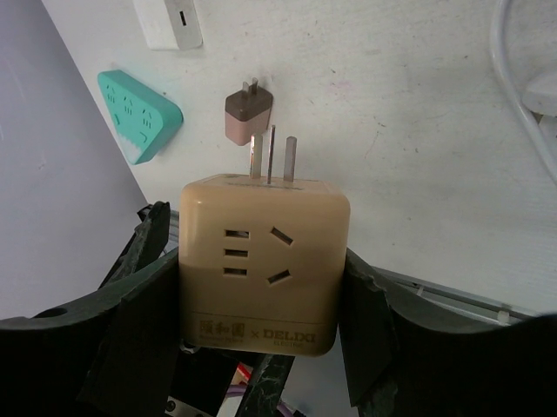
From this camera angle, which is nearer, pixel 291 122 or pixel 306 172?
pixel 291 122

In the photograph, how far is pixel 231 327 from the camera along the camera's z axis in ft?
0.378

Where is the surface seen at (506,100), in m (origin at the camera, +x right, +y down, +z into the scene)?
(0.138, -0.069, 0.203)

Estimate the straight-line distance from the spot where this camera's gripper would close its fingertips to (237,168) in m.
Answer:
0.297

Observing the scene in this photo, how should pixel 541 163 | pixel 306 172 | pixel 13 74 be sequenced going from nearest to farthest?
pixel 541 163, pixel 306 172, pixel 13 74

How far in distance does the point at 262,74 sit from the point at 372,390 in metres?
0.295

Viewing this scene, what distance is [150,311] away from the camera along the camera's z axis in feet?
0.314

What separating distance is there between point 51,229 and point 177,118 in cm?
39.1

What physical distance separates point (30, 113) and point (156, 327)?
664mm

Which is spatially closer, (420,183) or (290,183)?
(290,183)

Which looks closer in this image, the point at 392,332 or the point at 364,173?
the point at 392,332

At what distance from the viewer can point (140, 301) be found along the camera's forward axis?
8.9cm

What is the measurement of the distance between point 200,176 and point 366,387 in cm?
45.1

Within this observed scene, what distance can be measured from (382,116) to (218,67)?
7.31 inches

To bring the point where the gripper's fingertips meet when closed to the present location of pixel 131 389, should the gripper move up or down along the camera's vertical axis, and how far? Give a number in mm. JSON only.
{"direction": "down", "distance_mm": 27}

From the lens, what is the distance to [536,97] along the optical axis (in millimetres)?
173

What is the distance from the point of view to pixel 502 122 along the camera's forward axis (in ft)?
0.694

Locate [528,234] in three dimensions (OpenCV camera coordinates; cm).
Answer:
(17.6, 1.5, 23.8)

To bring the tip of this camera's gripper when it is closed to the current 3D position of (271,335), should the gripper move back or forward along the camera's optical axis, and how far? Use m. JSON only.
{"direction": "back", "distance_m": 0.034}

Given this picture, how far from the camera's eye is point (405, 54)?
228 millimetres

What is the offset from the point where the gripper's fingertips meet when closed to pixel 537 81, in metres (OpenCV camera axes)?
(0.141, -0.085, 0.026)

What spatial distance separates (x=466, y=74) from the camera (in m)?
0.210

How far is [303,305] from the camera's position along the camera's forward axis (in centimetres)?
11.2

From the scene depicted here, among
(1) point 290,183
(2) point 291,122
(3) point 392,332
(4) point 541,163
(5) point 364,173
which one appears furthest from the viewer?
(2) point 291,122

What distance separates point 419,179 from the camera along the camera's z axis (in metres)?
0.271

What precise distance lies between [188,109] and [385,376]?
0.418 meters

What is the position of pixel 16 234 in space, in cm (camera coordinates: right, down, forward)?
(-47.0, 3.8, 60.3)
